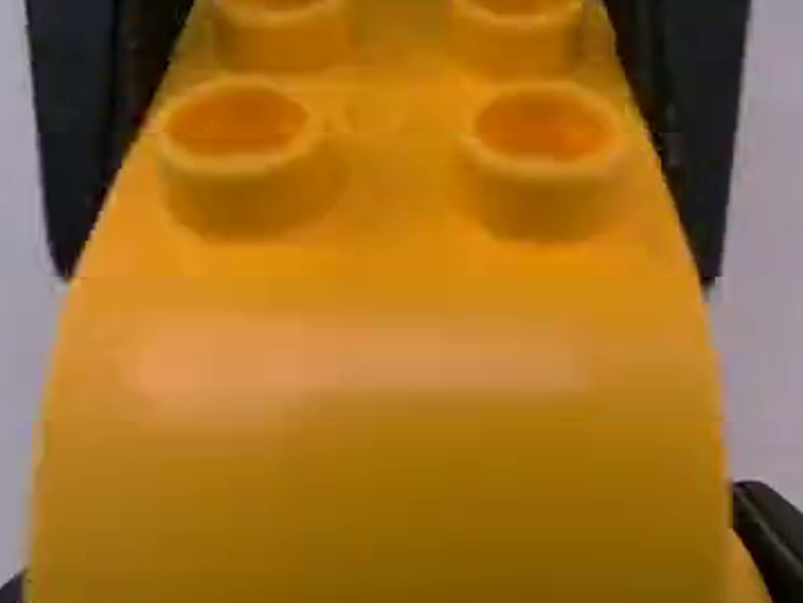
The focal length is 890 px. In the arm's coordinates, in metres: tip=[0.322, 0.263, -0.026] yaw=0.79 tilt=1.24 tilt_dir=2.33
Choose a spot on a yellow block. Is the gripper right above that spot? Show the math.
Yellow block: at (383, 464)
Spot straight below the gripper: (454, 538)
Offset right in the image ≈ -0.008 m
Offset up in the image ≈ -0.022 m, after correcting for the viewing angle (in raw pixels, the point is above the landing spot)
Image right, in the arm's axes = (cos(yaw), sin(yaw)) = (cos(0.79), sin(0.79)) = (0.704, 0.710)
Image up, in the arm's axes = (-sin(yaw), cos(yaw)) = (-0.710, 0.704)
Move = offset right * image right + offset up * image up = -0.008 * (0.704, 0.710) + (-0.022) * (-0.710, 0.704) = (0.010, -0.021) m
Goal = tip + move = (0.322, 0.263) + (0.010, -0.021) = (0.332, 0.242) m
Length of the move = sqrt(0.010^2 + (-0.021)^2) = 0.023 m
Lined up (within 0.02 m)? 0.023 >= 0.02, so no
